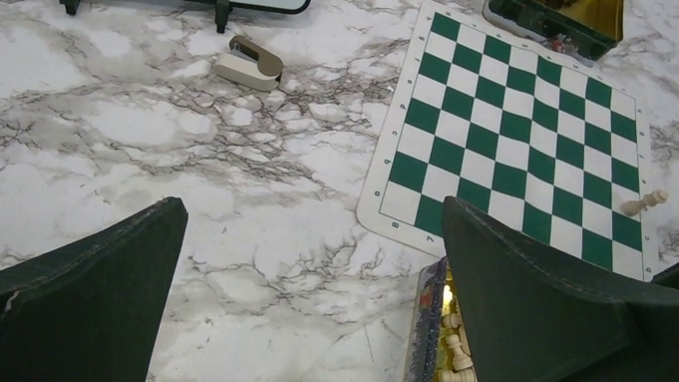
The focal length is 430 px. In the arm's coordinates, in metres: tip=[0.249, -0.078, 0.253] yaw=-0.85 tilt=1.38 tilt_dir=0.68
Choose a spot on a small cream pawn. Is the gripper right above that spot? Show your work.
Small cream pawn: pixel (460, 358)
Spot straight below the gripper: (259, 312)
Offset right in the picture ≈ 0.167 m
Offset up in the picture ≈ -0.034 m
Picture right, in the arm's axes = (cos(yaw), sin(yaw)) = (cos(-0.85), sin(-0.85)) = (0.660, -0.751)
Picture up, in the arm's axes = (-sin(yaw), cos(yaw)) = (0.751, 0.660)
Move = offset right × picture right + offset up × picture up = 0.167 × (0.660, -0.751) + (-0.034) × (0.751, 0.660) = (0.085, -0.148) m
Target = tip + move = (0.249, -0.078) + (0.085, -0.148) = (0.334, -0.226) m
Distance to move = √(0.085² + (-0.148)²) = 0.171 m
Lined up (within 0.02 m)? 0.171 ≥ 0.02, so no
